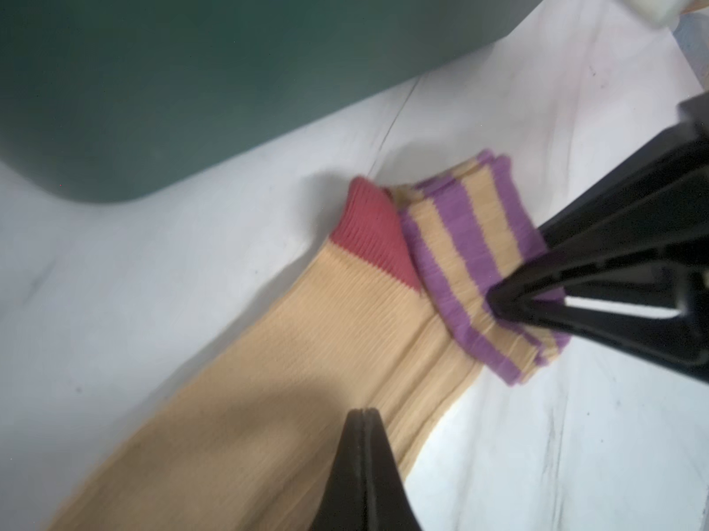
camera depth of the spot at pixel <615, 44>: 29.8 centimeters
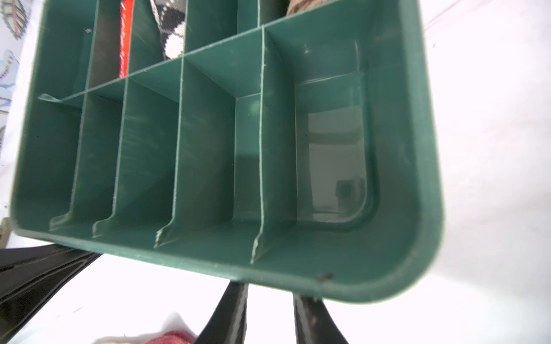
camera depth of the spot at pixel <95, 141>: 17.3 centimeters
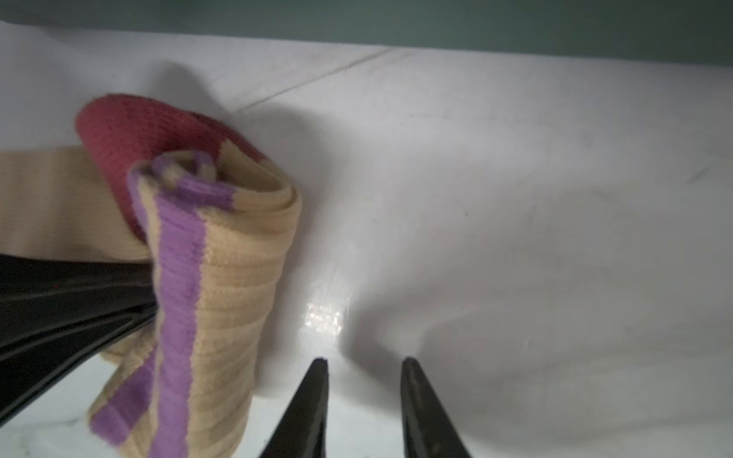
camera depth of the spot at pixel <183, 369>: 7.9 centimeters
